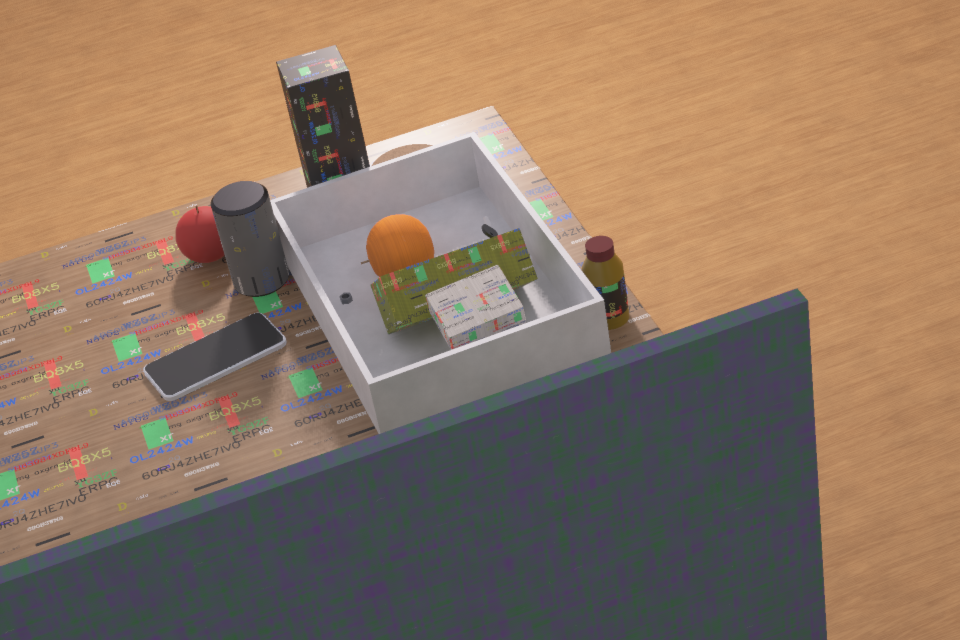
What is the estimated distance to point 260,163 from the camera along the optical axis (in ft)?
12.440

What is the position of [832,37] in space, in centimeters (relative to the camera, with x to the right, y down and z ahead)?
(70.5, -56.5, 384.3)

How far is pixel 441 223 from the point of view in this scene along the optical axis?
7.428 ft

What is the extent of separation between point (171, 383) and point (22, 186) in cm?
189.0

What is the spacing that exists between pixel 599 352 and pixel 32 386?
63.6cm

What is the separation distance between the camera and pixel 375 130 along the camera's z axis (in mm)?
3825

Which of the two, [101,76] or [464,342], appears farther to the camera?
[101,76]

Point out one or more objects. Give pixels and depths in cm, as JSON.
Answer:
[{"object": "box", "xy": [445, 270], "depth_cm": 204.7}]

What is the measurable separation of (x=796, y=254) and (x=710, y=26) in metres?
0.814

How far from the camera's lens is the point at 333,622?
1645mm

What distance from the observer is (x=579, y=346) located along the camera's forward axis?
2007 millimetres

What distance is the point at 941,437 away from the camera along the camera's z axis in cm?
289.5

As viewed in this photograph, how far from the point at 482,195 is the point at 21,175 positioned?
6.076ft

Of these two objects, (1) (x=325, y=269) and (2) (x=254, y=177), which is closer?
(1) (x=325, y=269)

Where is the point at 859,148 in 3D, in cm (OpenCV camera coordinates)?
(69.6, -31.5, 352.4)

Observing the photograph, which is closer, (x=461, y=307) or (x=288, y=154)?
(x=461, y=307)

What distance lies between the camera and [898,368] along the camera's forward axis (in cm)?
303.2

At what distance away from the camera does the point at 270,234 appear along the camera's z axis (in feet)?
7.115
